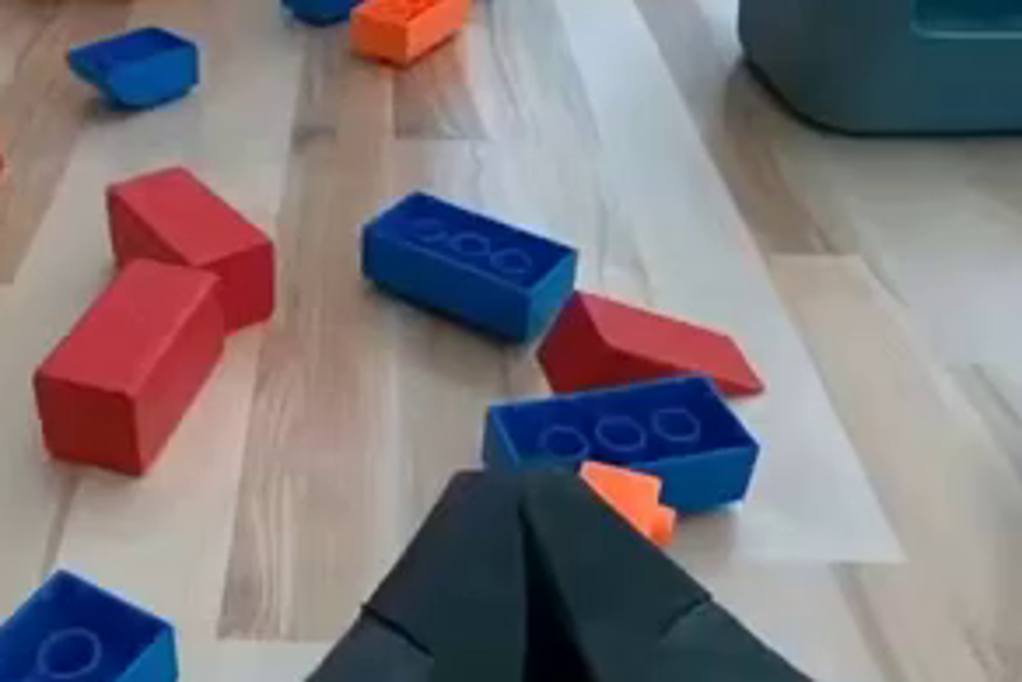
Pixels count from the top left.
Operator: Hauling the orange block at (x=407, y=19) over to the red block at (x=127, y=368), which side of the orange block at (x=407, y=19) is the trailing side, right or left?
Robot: right
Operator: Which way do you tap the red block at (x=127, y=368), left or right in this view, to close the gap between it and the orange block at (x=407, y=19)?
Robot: right
